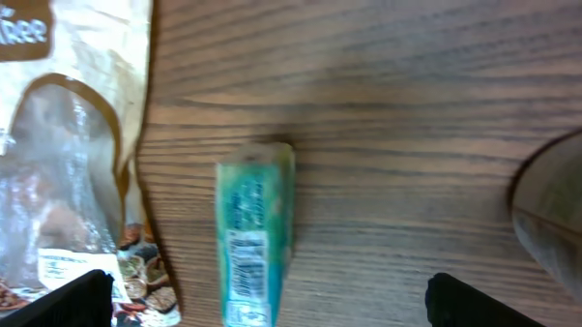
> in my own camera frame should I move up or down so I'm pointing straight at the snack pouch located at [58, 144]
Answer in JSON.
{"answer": "up"}
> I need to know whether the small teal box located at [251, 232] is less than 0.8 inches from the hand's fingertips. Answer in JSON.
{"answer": false}
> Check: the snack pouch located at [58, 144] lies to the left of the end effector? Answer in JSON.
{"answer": true}
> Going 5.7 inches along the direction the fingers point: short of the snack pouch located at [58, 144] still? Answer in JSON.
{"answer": false}
